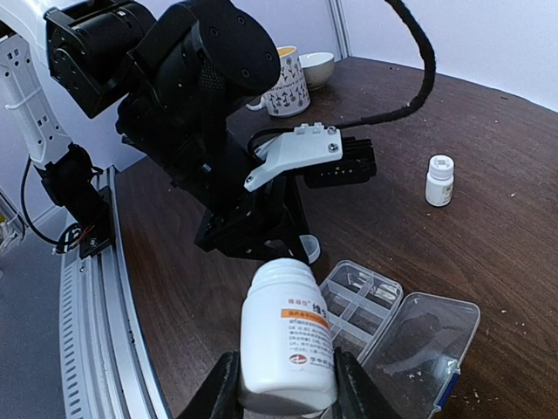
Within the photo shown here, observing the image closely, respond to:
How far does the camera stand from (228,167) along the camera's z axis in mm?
208

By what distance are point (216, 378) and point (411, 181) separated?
322mm

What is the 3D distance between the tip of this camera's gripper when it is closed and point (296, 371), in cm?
2.1

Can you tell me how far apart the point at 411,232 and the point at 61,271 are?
19.86 inches

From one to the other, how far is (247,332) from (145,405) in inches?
8.35

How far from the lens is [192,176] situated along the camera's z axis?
204 millimetres

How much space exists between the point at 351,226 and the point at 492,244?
14.9cm

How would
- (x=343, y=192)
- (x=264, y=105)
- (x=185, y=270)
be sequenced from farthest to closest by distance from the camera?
(x=264, y=105), (x=343, y=192), (x=185, y=270)

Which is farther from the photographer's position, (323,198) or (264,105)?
(264,105)

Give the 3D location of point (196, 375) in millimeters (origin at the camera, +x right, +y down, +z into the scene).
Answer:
(-76, 147, 223)

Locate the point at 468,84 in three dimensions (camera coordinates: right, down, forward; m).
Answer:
(0.377, -0.250, 0.485)

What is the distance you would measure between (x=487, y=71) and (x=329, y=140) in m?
0.52

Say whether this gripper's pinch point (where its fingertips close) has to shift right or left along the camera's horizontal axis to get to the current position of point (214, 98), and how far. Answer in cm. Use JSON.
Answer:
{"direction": "left", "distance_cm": 3.6}

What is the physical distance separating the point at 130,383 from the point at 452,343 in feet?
0.95

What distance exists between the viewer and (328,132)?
0.22m

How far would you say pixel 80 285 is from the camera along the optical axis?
34.2 cm

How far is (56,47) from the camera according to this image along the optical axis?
0.14 meters

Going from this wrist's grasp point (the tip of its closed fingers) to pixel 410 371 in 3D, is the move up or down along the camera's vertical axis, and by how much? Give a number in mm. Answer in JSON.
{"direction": "down", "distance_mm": 67}

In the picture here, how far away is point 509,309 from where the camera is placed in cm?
18.7

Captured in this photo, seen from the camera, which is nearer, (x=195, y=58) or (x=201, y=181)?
(x=195, y=58)

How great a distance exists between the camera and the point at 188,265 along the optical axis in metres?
0.33

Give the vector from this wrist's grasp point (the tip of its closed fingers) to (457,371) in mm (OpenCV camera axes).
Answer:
(108, 49, 52)

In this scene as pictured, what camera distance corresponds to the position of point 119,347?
0.26 meters

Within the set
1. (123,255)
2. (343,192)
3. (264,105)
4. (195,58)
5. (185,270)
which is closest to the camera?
(195,58)

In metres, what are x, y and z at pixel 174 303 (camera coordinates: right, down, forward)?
(-0.115, 0.102, 0.290)

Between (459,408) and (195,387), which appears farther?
(195,387)

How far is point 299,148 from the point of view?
0.21 m
